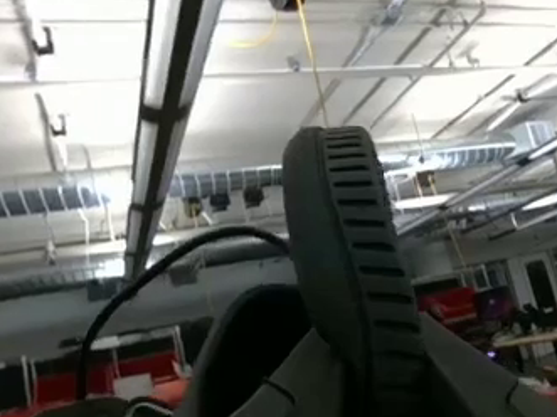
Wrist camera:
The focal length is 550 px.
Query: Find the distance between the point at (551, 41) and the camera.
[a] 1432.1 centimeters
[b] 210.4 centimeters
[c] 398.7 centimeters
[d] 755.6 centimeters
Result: c
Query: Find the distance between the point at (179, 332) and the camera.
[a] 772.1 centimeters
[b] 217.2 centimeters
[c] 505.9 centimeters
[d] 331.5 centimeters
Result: c
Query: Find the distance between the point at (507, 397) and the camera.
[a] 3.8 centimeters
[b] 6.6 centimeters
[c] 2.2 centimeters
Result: b
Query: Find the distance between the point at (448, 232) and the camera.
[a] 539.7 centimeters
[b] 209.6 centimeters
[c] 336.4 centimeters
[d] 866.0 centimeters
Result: a
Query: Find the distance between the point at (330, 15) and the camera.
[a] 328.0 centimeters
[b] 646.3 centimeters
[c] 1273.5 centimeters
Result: a
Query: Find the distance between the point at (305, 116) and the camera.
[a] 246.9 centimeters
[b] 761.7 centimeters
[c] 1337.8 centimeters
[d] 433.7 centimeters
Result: d
